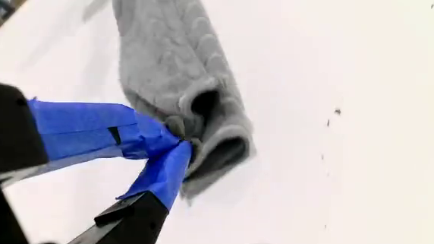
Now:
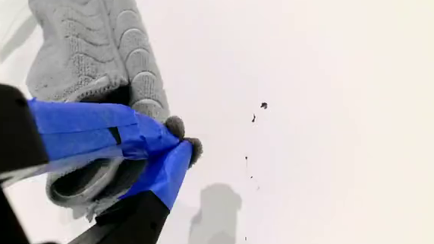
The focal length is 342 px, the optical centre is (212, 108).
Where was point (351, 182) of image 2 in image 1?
[414, 162]
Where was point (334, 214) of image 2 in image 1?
[398, 189]
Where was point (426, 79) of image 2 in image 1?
out of view
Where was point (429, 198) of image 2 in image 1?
out of view
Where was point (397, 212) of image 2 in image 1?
out of view
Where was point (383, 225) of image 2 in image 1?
out of view
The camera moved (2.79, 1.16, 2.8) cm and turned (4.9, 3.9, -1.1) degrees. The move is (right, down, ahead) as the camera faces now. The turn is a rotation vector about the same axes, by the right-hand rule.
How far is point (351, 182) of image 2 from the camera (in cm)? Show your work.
Same point in image 1: (414, 162)
Lens distortion: small
With the camera's turn undone = (414, 162) rotated by (-4.9, -3.9, 1.1) degrees = (386, 193)
Parallax in x = 386 - 351 = 35 px
Pixels from centre = 386 - 212 = 174 px
Depth = (focal length × move right - pixels from centre × move ahead) / parallax = (342 × 2.79 - 174 × 2.8) / 35 = (954.18 - 487.2) / 35 = 466.98 / 35 = 13.3 cm
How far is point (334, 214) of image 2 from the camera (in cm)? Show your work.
Same point in image 1: (398, 189)
Lens distortion: small
With the camera's turn undone = (398, 189) rotated by (-4.9, -3.9, 1.1) degrees = (371, 221)
Parallax in x = 371 - 334 = 37 px
Pixels from centre = 371 - 212 = 159 px
Depth = (focal length × move right - pixels from centre × move ahead) / parallax = (342 × 2.79 - 159 × 2.8) / 37 = (954.18 - 445.2) / 37 = 508.98 / 37 = 13.8 cm
